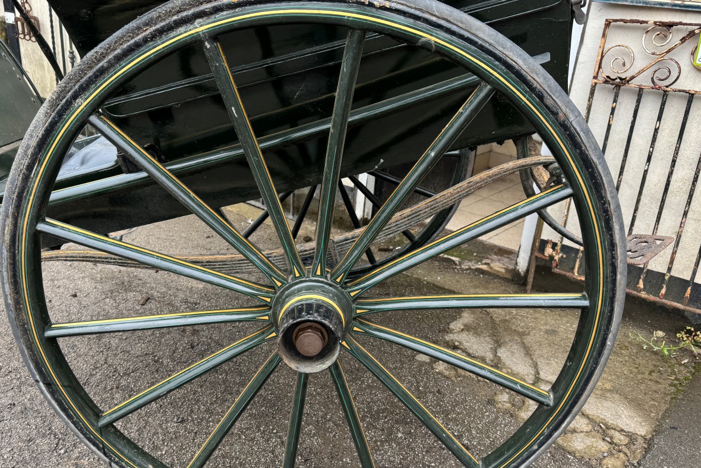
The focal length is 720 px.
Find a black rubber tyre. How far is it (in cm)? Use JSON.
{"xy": [410, 30], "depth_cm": 120.8}
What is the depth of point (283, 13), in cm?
120.8
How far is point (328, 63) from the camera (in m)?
1.472
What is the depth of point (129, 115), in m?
1.505
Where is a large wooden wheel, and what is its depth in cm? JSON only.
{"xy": [300, 292], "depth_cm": 140.5}
